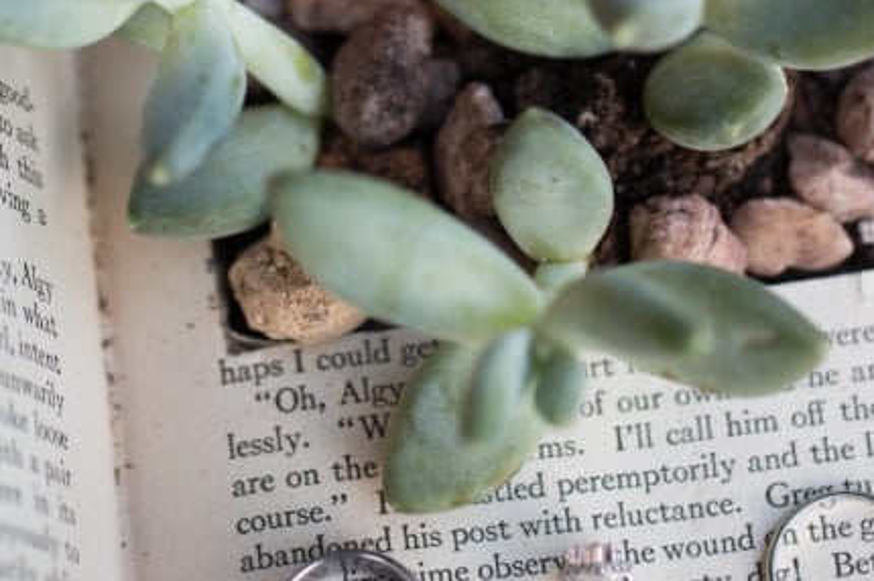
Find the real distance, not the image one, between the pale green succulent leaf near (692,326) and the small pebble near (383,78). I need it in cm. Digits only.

7

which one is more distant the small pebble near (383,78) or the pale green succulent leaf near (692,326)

small pebble

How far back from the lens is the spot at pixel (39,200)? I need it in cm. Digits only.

33

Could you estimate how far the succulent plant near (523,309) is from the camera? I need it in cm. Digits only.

29

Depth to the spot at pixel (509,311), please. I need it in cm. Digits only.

29

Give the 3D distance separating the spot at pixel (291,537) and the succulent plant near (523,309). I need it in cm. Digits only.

6

